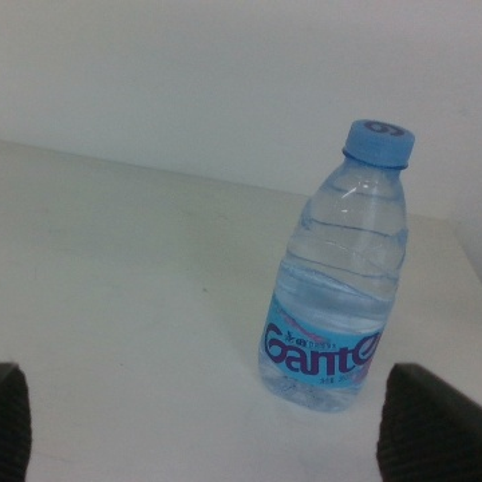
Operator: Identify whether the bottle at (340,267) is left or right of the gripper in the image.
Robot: Looks like right.
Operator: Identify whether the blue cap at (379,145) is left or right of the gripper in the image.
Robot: Looks like right.
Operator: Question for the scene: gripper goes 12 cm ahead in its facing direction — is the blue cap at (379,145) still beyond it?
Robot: yes
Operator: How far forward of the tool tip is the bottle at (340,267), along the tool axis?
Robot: Roughly 19.0 cm ahead of the tips.
